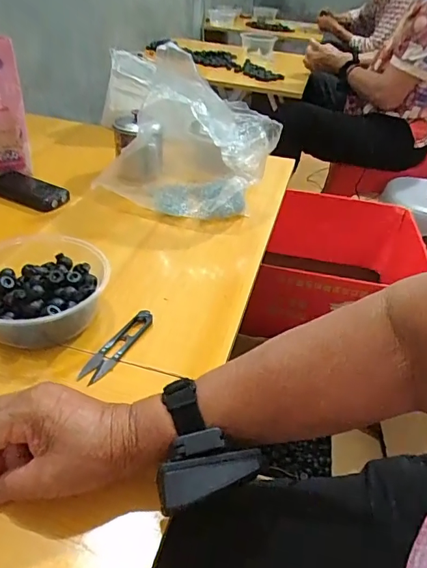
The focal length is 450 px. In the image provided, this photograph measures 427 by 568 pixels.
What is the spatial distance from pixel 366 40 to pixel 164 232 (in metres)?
1.76

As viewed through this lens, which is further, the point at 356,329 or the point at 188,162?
the point at 188,162

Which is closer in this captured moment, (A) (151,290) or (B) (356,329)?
(B) (356,329)

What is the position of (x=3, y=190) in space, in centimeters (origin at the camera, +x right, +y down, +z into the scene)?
(-31.2, -13.9, 67.0)

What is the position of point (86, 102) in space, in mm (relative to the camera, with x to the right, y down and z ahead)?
(-365, -525, 1299)

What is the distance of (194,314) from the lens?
51.0cm

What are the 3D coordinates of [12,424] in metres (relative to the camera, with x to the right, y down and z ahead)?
(-0.137, 0.096, 0.307)

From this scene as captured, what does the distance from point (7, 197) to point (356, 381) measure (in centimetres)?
57.4

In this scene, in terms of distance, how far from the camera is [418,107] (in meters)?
1.30

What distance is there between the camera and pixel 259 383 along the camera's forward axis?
0.31m

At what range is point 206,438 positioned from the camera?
11.93 inches

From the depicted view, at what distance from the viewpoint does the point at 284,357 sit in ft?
1.03

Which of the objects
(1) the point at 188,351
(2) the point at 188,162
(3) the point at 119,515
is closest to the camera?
(3) the point at 119,515

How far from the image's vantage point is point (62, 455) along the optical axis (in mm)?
300

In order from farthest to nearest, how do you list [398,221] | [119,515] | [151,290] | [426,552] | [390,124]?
1. [390,124]
2. [398,221]
3. [151,290]
4. [119,515]
5. [426,552]

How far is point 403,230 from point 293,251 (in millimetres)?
279

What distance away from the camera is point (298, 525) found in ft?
1.14

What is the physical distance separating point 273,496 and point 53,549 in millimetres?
164

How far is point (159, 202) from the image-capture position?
67.9 centimetres

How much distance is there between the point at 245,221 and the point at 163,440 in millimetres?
423

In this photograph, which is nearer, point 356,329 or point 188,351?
point 356,329

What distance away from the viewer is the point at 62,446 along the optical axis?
30.3 cm

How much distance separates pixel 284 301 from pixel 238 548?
1.831 ft
